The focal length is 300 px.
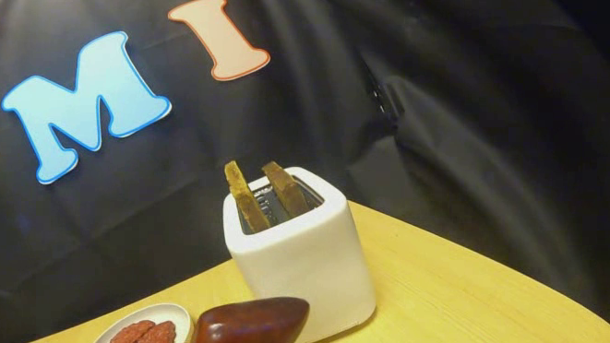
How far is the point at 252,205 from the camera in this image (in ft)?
0.808

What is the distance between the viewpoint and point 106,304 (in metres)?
0.473

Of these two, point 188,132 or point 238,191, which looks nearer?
point 238,191

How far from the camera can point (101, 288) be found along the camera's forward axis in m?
0.471

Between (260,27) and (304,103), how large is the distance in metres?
0.259

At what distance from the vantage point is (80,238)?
1.509ft

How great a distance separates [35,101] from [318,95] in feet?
2.153

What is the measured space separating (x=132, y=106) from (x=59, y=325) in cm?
61.2

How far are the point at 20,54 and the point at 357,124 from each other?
0.849m

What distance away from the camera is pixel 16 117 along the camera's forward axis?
1.309ft

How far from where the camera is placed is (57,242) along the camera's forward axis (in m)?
0.433

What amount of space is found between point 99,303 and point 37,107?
53.3 cm

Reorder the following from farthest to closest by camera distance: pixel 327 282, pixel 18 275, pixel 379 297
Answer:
pixel 18 275 → pixel 379 297 → pixel 327 282

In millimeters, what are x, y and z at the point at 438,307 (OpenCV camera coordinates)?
(156, 148, 263)

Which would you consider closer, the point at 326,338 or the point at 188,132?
the point at 326,338

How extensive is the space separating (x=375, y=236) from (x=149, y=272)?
0.468 meters

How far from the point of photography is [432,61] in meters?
0.589

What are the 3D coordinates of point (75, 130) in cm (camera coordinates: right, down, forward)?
(-45.3, -12.4, 46.8)

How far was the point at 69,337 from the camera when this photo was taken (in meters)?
0.349

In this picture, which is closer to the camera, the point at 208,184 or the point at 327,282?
the point at 327,282

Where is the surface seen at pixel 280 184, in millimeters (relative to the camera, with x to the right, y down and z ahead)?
(-22, 13, 258)

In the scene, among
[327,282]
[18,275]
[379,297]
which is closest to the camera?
[327,282]

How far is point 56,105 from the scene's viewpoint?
1.474ft
